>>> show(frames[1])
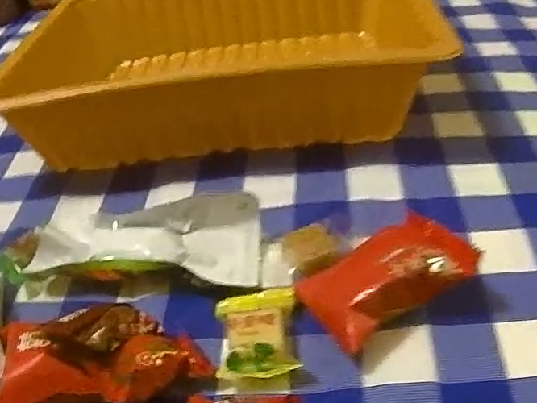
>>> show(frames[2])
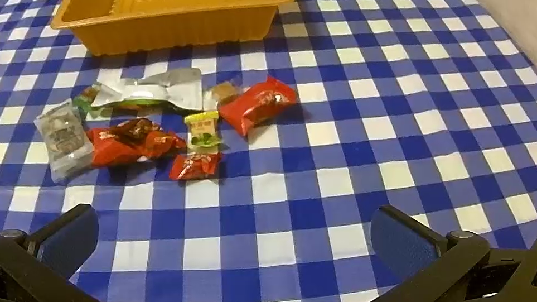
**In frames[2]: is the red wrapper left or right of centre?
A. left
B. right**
A. left

